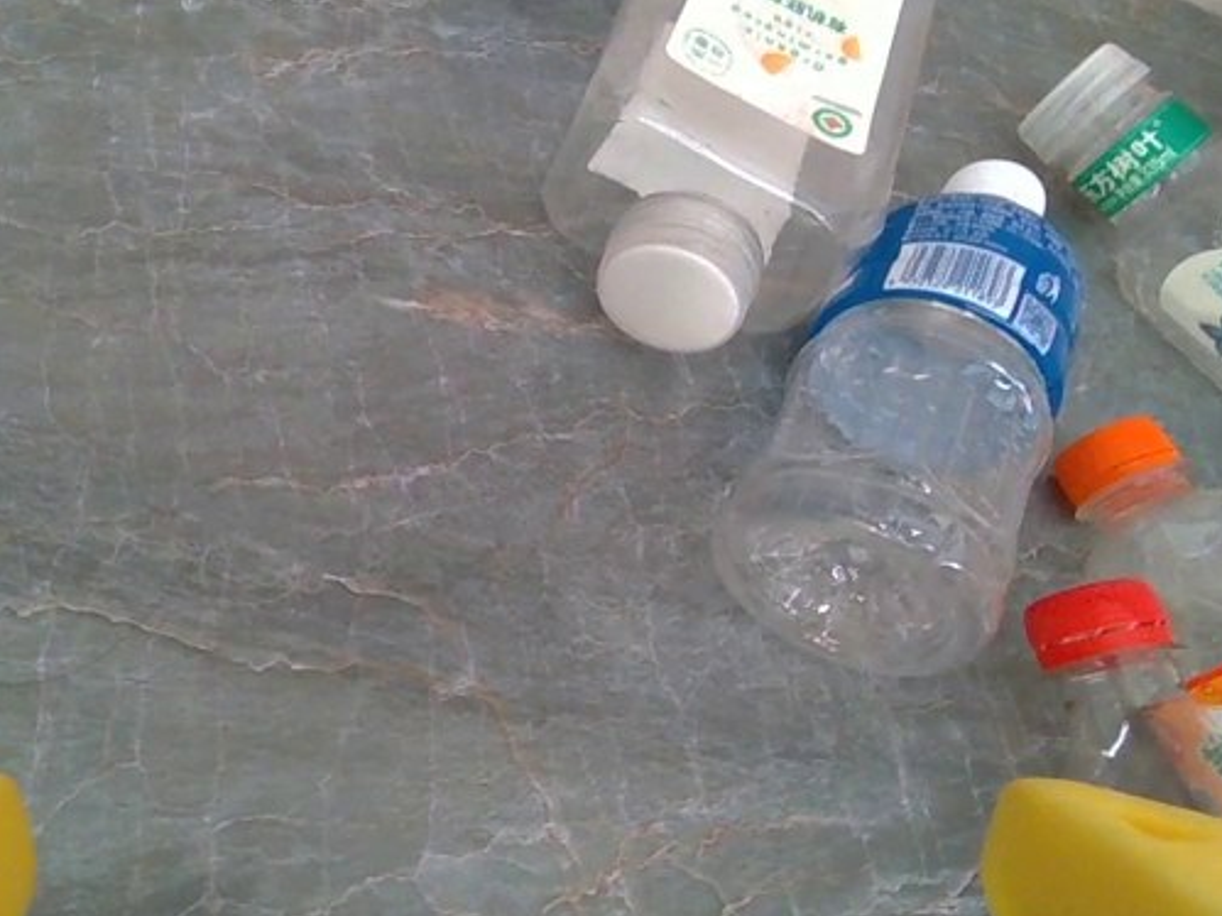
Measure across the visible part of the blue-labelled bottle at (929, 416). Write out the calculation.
True span: about 6.0 cm
Edges: (802, 353), (1039, 471)
Apparent span = sqrt((1039 - 802)^2 + (471 - 353)^2) = 265 px
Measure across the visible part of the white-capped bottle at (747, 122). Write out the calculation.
True span: about 8.3 cm
Edges: (600, 59), (890, 185)
Apparent span = sqrt((890 - 600)^2 + (185 - 59)^2) = 316 px
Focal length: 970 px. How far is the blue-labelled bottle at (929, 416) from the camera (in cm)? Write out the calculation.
Distance from the camera = focal length * true span / apparent span = 970 * 6.0 / 265 = 22.0 cm
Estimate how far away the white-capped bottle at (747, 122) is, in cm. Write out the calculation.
Distance from the camera = focal length * true span / apparent span = 970 * 8.3 / 316 = 25.5 cm
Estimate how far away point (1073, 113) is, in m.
0.330
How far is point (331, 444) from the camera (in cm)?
23.4
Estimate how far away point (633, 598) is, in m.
0.240
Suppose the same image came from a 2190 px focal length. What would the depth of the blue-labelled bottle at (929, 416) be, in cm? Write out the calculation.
Distance from the camera = focal length * true span / apparent span = 2190 * 6.0 / 265 = 49.6 cm
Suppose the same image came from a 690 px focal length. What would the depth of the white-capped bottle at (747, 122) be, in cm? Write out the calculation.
Distance from the camera = focal length * true span / apparent span = 690 * 8.3 / 316 = 18.1 cm
